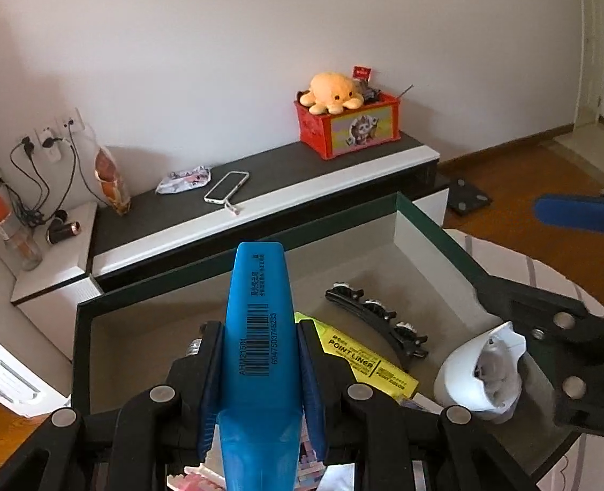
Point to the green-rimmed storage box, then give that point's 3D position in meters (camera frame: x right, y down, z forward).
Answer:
(420, 219), at (0.093, -0.020, 0.248)

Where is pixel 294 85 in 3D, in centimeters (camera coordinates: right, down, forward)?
(-1.2, -56.1, 106.9)

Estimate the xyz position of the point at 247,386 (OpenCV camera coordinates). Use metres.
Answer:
(-0.015, 0.041, 0.089)

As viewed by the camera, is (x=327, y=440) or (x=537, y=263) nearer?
(x=327, y=440)

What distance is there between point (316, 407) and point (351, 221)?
20.0 cm

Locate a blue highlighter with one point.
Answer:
(259, 365)

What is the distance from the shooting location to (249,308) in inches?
4.36

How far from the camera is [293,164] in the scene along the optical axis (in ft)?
3.48

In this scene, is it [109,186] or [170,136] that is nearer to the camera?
[109,186]

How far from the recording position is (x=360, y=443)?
6.6 centimetres

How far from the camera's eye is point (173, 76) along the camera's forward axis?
2.887ft

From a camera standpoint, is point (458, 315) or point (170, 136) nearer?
point (458, 315)

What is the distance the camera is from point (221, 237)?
870 millimetres

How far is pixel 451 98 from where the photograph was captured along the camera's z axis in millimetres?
1391

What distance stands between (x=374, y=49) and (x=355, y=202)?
0.64 m

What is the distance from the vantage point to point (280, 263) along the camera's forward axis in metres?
0.13

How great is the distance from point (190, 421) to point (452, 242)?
20.7 centimetres

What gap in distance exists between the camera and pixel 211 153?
1.09 meters

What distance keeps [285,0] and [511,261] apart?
3.422ft
